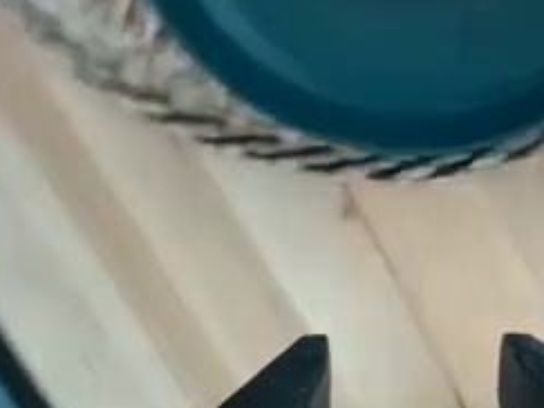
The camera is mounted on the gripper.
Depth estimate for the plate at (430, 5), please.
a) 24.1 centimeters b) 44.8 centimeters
a
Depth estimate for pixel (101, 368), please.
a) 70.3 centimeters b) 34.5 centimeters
b
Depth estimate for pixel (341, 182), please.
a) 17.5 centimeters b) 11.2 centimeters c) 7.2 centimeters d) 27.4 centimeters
d
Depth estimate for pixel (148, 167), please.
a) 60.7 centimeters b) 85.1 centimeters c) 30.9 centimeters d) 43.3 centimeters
c
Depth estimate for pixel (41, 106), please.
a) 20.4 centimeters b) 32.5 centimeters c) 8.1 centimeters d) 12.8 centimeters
b
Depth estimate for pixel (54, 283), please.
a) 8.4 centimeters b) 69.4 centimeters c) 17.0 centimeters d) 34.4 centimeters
d
